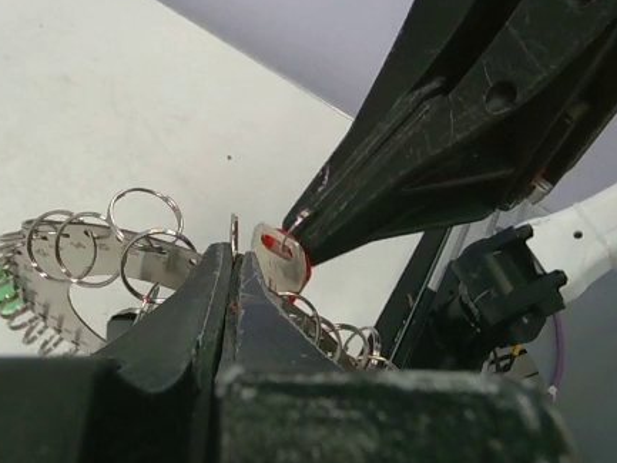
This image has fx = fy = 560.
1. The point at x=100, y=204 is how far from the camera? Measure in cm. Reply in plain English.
The depth is 54.3 centimetres.
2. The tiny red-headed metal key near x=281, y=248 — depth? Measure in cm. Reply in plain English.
Close to 19.0 centimetres.
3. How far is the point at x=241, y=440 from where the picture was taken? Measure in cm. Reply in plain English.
It's roughly 3.2 centimetres from the lens.
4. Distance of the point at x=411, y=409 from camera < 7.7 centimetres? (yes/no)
Yes
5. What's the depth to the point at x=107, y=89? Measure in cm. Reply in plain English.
Its depth is about 64.6 centimetres.
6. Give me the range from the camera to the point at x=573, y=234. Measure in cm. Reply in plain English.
It's about 47.2 centimetres away.
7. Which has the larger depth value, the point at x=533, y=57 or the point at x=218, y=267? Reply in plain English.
It would be the point at x=533, y=57.
